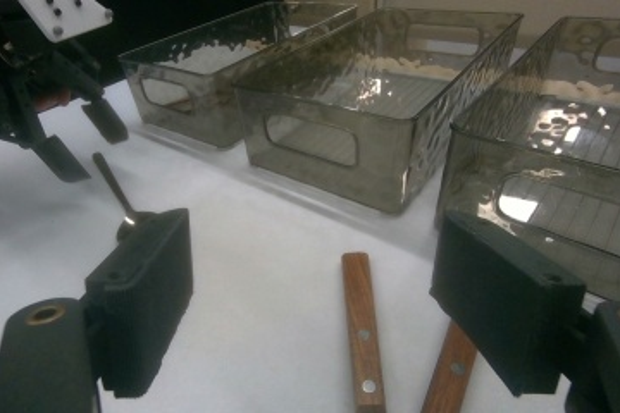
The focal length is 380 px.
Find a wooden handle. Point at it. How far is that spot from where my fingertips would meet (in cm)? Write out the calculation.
Where the fingertips would meet: pixel (308, 228), depth ≈ 11.2 cm
Wooden handle: pixel (355, 265), depth ≈ 22.5 cm
Ahead = object depth − fingertip depth = 22.5 − 11.2 = 11.3 cm
Right of the fingertips ≈ 3.8 cm
Down from the fingertips ≈ 2.9 cm
Straight-line distance = √(ahead² + right² + down²) = √(11.3² + 3.8² + 2.9²) = 12.3 cm
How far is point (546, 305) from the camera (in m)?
0.067
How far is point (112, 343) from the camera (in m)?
0.065
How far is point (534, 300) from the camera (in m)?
0.069
